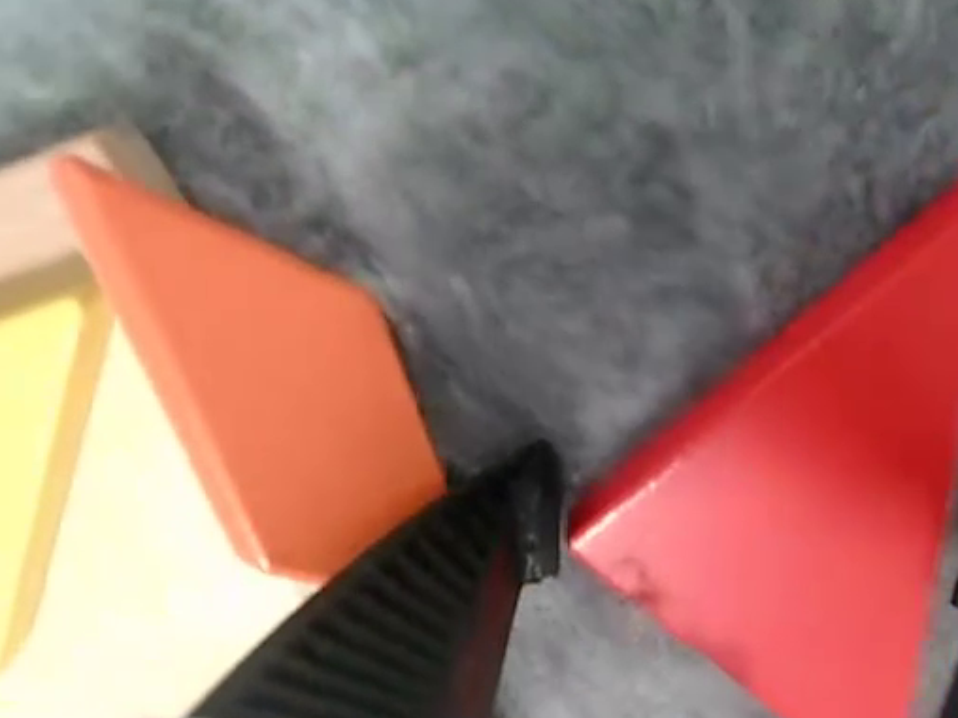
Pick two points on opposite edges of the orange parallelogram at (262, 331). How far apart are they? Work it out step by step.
Physical span ≈ 2.5 cm
Edges: (153, 387), (351, 286)
Apparent span = √((351 − 153)² + (387 − 286)²) = 222 px
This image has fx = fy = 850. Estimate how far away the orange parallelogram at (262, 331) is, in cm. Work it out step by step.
Distance = focal length × physical span / apparent span = 850 × 2.5 / 222 = 9.6 cm
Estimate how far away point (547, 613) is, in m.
0.134
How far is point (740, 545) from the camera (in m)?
0.119
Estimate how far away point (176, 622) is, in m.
0.134
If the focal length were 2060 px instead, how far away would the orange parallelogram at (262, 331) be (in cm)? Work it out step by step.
Distance = focal length × physical span / apparent span = 2060 × 2.5 / 222 = 23.2 cm
